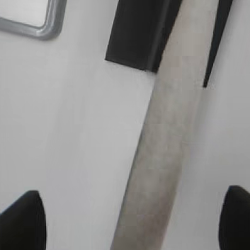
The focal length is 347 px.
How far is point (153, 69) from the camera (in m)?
0.254
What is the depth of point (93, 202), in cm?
28.2
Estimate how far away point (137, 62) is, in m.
0.254
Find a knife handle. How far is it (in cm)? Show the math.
Location: (161, 158)
Opposite edges: (143, 126), (190, 139)
Size in pixels = sqrt((190 - 143)^2 + (139 - 126)^2) = 49 px
Physical size: about 1.8 cm
Depth = focal length * physical size / size in pixels = 347 * 1.8 / 49 = 12.7 cm
